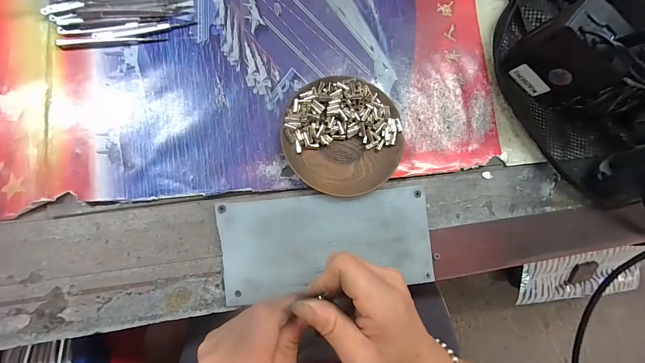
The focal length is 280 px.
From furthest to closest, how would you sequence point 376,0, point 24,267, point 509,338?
point 509,338, point 376,0, point 24,267

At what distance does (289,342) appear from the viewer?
21.2 cm

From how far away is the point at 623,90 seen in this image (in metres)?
0.254

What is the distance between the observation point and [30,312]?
245 millimetres

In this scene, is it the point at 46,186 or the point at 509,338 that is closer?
the point at 46,186

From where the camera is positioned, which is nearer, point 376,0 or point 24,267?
point 24,267

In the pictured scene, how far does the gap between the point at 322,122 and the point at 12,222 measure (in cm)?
28.5

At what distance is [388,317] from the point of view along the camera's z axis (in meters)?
0.180

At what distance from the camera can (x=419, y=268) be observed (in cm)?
27.8

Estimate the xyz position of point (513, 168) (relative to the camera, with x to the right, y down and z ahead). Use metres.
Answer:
(0.208, -0.014, 0.306)

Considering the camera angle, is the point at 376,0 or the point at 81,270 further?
the point at 376,0

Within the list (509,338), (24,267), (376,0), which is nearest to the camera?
(24,267)

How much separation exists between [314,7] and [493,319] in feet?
3.508

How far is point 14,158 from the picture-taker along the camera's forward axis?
0.253 meters

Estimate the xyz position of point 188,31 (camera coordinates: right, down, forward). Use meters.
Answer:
(-0.133, -0.149, 0.282)

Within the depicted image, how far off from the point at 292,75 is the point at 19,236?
282mm

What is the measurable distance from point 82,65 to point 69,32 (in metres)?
0.031

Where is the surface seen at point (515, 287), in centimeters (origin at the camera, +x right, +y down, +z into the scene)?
(63.3, 34.6, 92.5)

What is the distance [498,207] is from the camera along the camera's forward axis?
301 mm

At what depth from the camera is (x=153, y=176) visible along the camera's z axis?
0.869 feet

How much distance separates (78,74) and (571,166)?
1.682 feet

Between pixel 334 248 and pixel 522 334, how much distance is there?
104.1 cm

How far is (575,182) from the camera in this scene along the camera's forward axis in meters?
0.309
